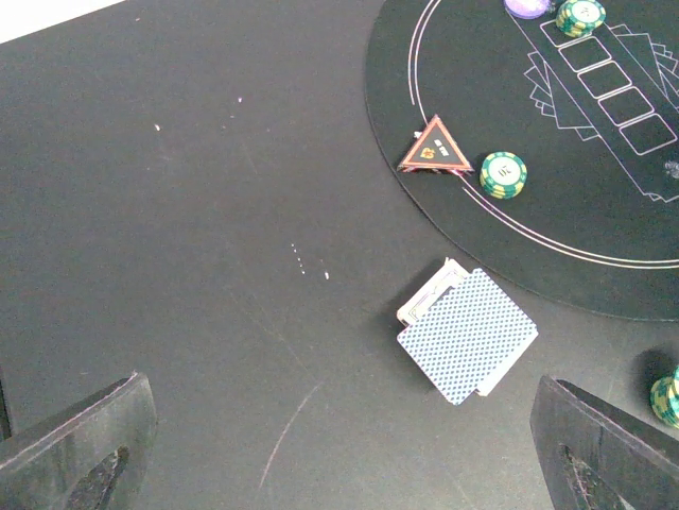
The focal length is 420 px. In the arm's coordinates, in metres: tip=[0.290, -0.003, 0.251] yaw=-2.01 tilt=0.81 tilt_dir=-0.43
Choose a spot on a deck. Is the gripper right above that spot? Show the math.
Deck: at (467, 335)
Going straight down, the gripper lands at: (348, 411)
Error right in the image ≈ 0.086 m
Error up in the image ≈ 0.052 m
Image right, in the arm's axes = (cos(yaw), sin(yaw)) = (cos(-2.01), sin(-2.01)) = (-0.425, -0.905)
Image up, in the arm's axes = (-sin(yaw), cos(yaw)) = (0.905, -0.425)
Move = error right · image right + error up · image up = 0.086 · (-0.425, -0.905) + 0.052 · (0.905, -0.425) = (0.011, -0.100) m
Target = tip + move = (0.290, -0.003) + (0.011, -0.100) = (0.301, -0.103) m
Distance to move = √(0.011² + (-0.100)²) = 0.101 m
Lined up (within 0.02 m)? 0.101 ≥ 0.02, so no
